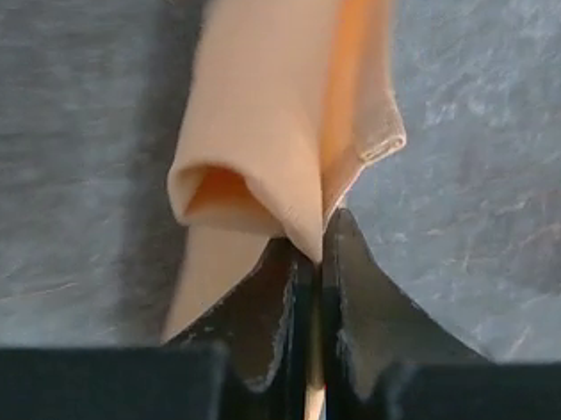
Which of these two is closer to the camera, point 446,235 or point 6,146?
point 6,146

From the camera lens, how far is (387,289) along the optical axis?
102 mm

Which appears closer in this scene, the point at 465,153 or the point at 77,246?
the point at 77,246

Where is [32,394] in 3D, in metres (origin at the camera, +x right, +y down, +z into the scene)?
(-0.012, 0.009, 0.035)

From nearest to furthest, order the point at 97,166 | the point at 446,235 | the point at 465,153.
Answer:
the point at 97,166 < the point at 465,153 < the point at 446,235

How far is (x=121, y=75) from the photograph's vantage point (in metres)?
0.274

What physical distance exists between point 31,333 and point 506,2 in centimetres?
30.1

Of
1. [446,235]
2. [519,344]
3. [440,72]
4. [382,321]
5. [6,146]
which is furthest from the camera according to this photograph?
[519,344]

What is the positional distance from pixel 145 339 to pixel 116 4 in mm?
165

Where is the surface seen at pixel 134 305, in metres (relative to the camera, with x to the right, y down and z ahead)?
(-0.067, 0.043, 0.334)

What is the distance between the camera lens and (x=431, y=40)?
36.5 centimetres

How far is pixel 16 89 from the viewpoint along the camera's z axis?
10.01 inches

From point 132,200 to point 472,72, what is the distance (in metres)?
0.213

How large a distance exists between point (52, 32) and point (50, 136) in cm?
4.0

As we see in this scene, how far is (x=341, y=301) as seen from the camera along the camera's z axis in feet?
0.319

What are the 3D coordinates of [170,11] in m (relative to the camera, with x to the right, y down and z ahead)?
(-0.044, -0.078, 0.272)

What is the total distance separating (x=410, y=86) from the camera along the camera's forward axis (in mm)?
372

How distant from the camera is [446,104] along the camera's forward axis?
1.302ft

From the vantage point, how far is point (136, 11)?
0.868 ft

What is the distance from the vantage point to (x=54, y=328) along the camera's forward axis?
0.314 meters

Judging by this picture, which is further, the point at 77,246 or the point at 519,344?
the point at 519,344

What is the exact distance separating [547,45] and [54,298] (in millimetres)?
326

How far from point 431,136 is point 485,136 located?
0.172ft
